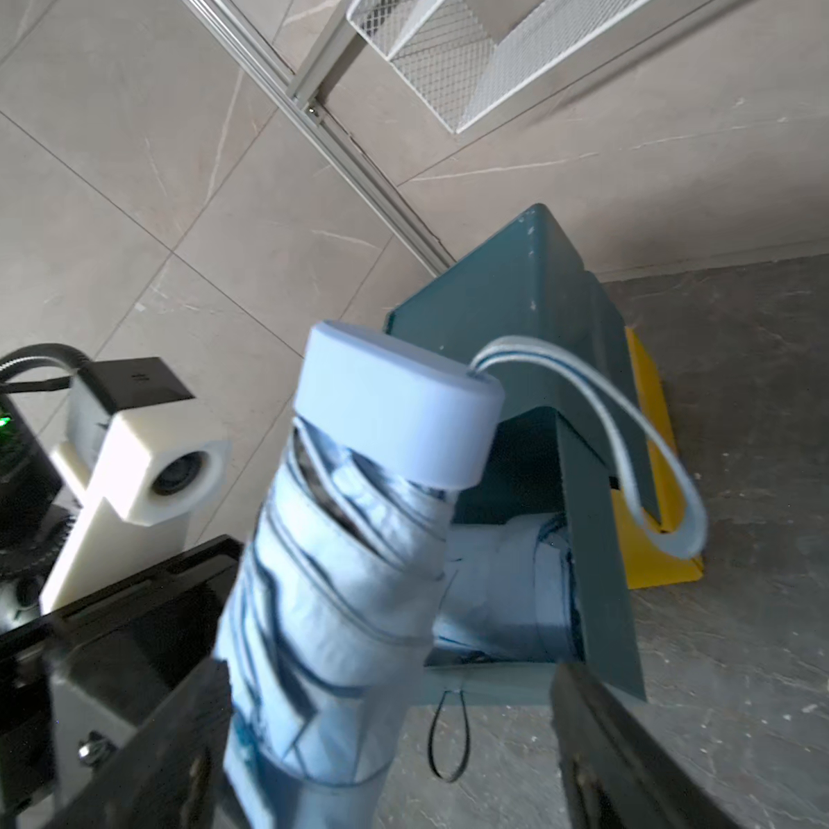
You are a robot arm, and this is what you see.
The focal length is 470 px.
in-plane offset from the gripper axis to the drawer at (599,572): 9 centimeters right, 8 centimeters down
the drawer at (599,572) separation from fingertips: 17 centimeters
